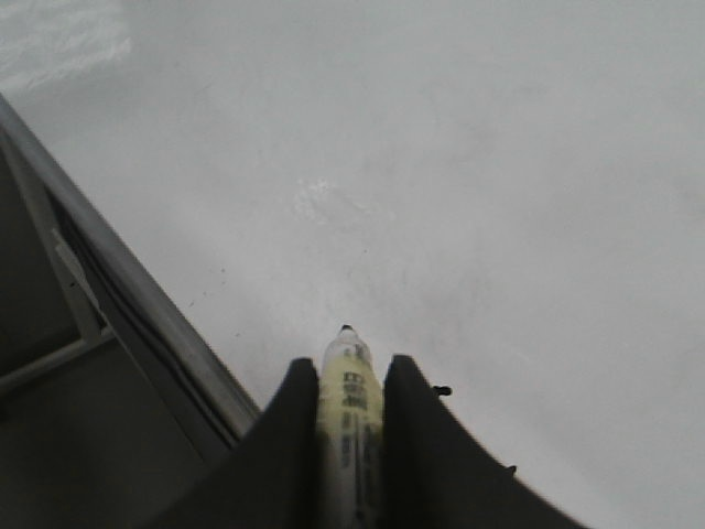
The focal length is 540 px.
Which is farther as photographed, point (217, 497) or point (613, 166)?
point (613, 166)

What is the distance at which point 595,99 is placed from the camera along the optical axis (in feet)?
0.823

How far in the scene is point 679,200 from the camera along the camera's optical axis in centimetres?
22.9

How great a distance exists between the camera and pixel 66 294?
1101mm

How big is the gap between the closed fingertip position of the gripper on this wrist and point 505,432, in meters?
0.155

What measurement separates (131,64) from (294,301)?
0.239 meters

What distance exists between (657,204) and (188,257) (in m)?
0.268

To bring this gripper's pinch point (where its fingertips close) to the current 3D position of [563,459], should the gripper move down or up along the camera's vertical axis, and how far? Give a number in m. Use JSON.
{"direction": "down", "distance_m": 0.057}

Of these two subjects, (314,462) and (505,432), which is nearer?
(314,462)

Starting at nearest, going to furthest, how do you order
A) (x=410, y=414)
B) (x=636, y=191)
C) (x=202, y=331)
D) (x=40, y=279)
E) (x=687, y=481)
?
(x=410, y=414)
(x=687, y=481)
(x=636, y=191)
(x=202, y=331)
(x=40, y=279)

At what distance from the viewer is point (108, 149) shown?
407 mm

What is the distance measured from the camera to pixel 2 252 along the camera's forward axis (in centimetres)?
95.7

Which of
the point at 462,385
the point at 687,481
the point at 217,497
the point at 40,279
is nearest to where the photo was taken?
the point at 217,497

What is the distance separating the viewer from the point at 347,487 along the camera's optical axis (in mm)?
82

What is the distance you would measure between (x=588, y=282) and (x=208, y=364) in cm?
22.0

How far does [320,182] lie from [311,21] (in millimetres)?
105

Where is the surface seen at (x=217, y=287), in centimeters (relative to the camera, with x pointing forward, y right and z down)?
(33.9, -8.7, 2.2)

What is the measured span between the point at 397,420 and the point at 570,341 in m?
0.174

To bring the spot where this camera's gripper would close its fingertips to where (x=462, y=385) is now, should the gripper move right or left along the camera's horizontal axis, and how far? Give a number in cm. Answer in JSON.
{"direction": "right", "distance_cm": 5.0}

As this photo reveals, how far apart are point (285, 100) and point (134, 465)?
106.1 centimetres

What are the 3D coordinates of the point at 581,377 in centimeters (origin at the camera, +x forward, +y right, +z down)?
(23.6, 9.8, 5.4)

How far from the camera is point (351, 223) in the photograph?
0.302 meters

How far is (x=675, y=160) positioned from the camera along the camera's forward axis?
23.2 centimetres

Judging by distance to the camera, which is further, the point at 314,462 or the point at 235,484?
the point at 314,462

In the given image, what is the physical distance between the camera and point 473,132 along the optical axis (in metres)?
0.276

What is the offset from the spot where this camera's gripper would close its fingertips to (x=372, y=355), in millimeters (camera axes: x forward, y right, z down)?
(167, 8, 22)

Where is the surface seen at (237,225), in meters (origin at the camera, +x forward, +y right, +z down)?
(0.340, -0.075, -0.017)
